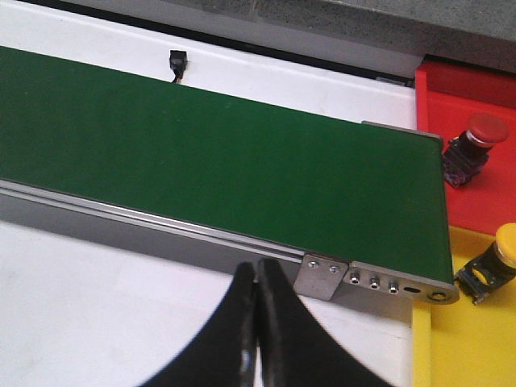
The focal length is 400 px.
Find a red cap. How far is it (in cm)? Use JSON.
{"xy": [488, 128], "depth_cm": 38.0}
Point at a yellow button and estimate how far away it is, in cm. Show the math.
Location: (505, 234)
Edges: (505, 224), (505, 264)
Size in pixels = 264 − 224 = 40 px
True size ≈ 3.1 cm
Distance = focal length × true size ÷ size in pixels = 400 × 3.1 ÷ 40 = 31.0 cm
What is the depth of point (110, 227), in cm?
32.7
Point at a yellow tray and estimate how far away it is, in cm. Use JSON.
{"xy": [464, 342], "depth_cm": 32.9}
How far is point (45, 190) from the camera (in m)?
0.306
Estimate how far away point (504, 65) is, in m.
0.471
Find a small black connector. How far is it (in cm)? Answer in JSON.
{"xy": [178, 60], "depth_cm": 50.4}
